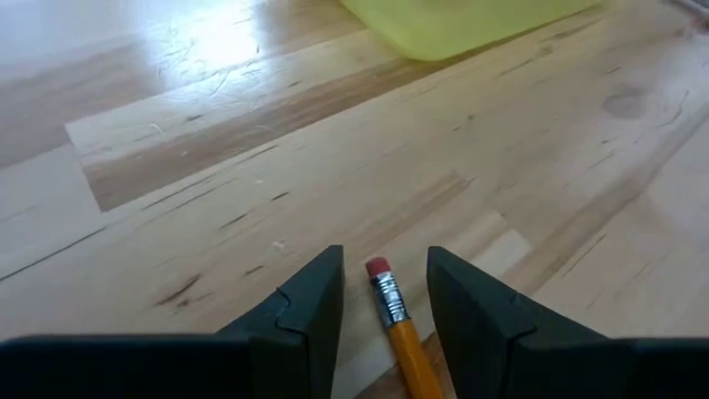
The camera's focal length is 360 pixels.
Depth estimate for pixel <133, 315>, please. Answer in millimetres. 102 mm
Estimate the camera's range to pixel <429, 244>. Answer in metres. 0.125 m
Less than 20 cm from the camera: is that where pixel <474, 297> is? Yes
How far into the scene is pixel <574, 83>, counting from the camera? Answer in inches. 7.4 in
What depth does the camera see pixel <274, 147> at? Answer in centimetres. 14.0 cm
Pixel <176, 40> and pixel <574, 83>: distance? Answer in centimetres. 20.2 cm
